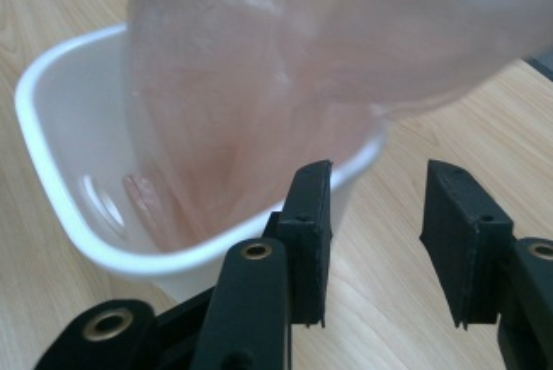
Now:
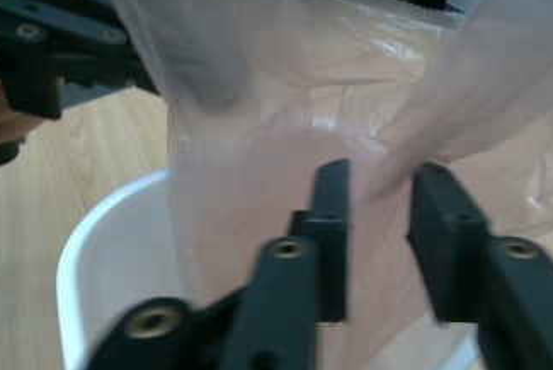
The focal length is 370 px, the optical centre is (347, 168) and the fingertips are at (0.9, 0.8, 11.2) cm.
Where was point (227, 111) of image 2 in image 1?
out of view
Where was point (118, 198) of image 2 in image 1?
[66, 49]
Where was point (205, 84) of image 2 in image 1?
out of view
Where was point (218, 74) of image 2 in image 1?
out of view
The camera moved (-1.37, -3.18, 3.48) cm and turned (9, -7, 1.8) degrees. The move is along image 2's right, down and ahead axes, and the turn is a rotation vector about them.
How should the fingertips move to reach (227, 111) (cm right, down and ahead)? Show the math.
Match in image 1: out of view, so can't triangulate
Depth ≈ 13.3 cm
Right of the camera = (x - centre x) · depth / focal length = (227 - 347) · 13.3 / 370 = -4.3 cm
Down from the camera = (y - centre y) · depth / focal length = (111 - 168) · 13.3 / 370 = -2.0 cm
From the fingertips = (right, down, depth) - fingertips = (-4.3, -2.0, 13.3) - (0.9, 0.8, 11.2) = (-5.2, -2.8, 2.1) cm
Between the fingers? no
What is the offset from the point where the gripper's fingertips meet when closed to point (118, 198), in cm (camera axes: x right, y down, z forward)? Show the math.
Match in image 1: (66, 49)
Lens distortion: small
With the camera's turn undone = (66, 49) rotated by (-9, 7, -1.8) degrees = (137, 124)
Disparity in y = 124 - 198 = -74 px
Pixels from centre = 124 - 168 = -44 px
Depth = (focal length · move down - pixels from centre · move ahead) / disparity = (370 · (-3.18) - (-44) · 3.48) / (-74) = (-1176.6 - (-153.12)) / (-74) = -1023.48 / (-74) = 13.8 cm
Right of the camera = (x - centre x) · depth / focal length = (118 - 347) · 13.8 / 370 = -8.5 cm
Down from the camera = (y - centre y) · depth / focal length = (198 - 168) · 13.8 / 370 = 1.1 cm
From the fingertips = (right, down, depth) - fingertips = (-8.5, 1.1, 13.8) - (0.9, 0.8, 11.2) = (-9.4, 0.3, 2.6) cm
Between the fingers? no
